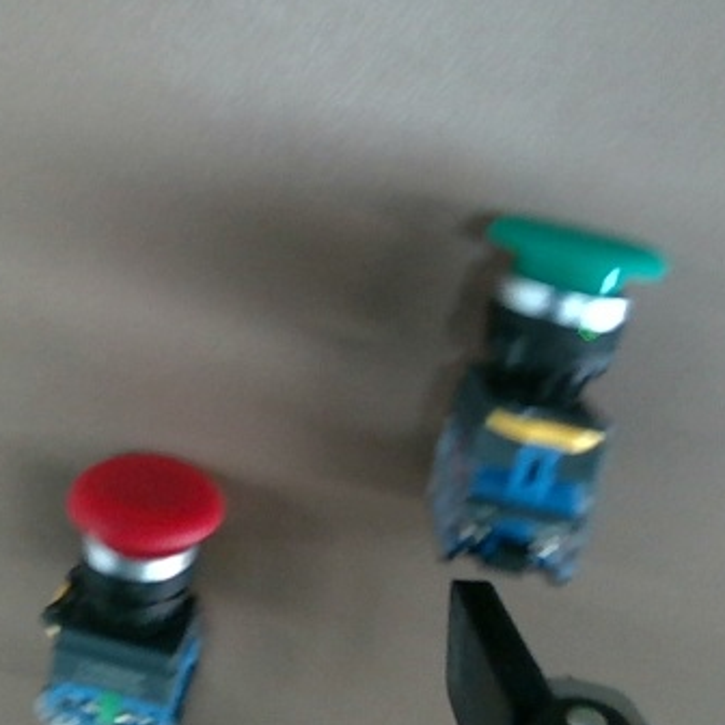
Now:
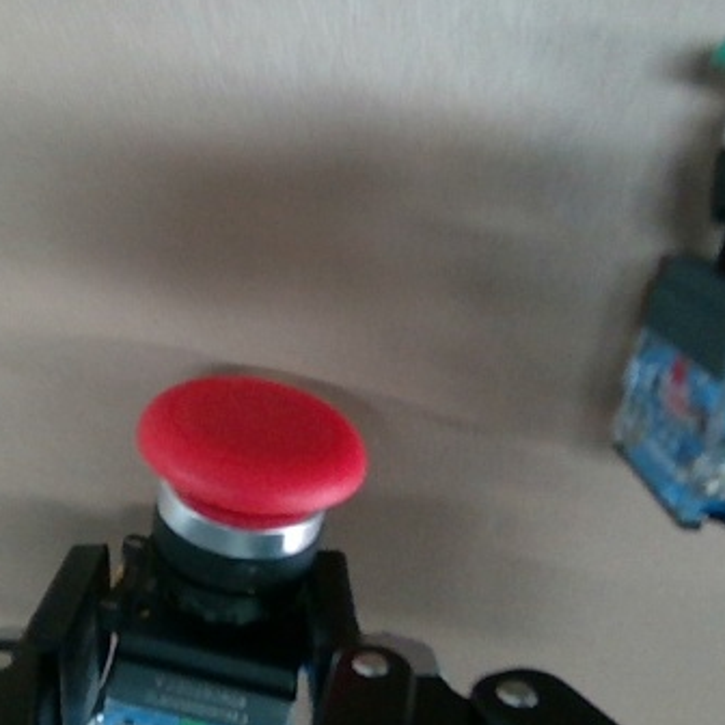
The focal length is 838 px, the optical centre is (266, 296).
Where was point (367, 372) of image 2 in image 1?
[256, 428]
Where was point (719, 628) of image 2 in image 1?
hidden
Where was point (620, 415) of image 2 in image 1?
[432, 472]
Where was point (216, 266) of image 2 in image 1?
[151, 344]
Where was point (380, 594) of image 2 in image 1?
[260, 593]
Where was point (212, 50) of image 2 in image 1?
[155, 193]
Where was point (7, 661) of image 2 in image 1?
on the gripper
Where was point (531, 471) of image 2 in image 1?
[372, 509]
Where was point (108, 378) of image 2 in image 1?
[69, 418]
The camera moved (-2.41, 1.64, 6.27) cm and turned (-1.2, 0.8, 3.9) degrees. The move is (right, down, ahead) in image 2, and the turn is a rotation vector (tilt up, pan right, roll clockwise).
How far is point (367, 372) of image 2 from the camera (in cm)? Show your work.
Match in image 1: (256, 428)
Lens distortion: small
With the camera's turn undone = (256, 428) rotated by (1.2, -0.8, -3.9) degrees = (253, 411)
Parallax in x = 253 - 367 = -114 px
Pixels from centre = 253 - 266 = -13 px
Depth = (focal length * move right - pixels from centre * move ahead) / parallax = (838 * (-2.41) - (-13) * 6.27) / (-114) = (-2019.58 - (-81.51)) / (-114) = -1938.07 / (-114) = 17.0 cm
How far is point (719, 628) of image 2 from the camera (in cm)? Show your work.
Match in image 1: hidden, so can't triangulate
Depth by eye: about 17.3 cm
